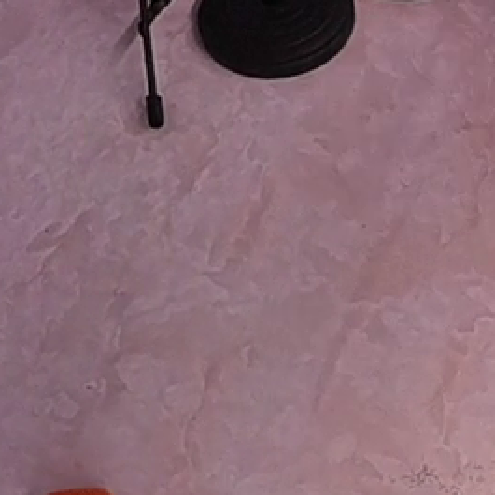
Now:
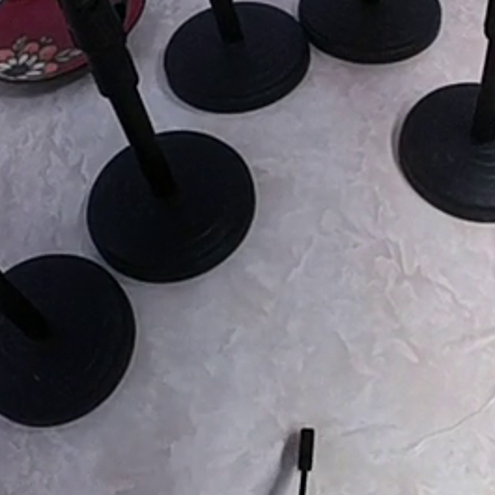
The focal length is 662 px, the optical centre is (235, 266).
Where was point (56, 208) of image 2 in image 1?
out of view
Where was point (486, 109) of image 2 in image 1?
out of view
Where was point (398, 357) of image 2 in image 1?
out of view
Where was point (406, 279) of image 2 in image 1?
out of view
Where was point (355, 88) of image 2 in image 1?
out of view
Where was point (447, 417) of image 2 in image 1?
out of view
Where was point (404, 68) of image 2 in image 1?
out of view
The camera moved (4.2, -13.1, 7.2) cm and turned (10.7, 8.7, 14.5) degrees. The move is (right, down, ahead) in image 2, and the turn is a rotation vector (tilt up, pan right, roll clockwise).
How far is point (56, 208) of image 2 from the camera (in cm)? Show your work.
Same point in image 1: out of view, so can't triangulate
Depth by eye ≈ 45.3 cm
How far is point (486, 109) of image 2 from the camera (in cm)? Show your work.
Same point in image 1: out of view, so can't triangulate
Depth by eye ≈ 37.9 cm
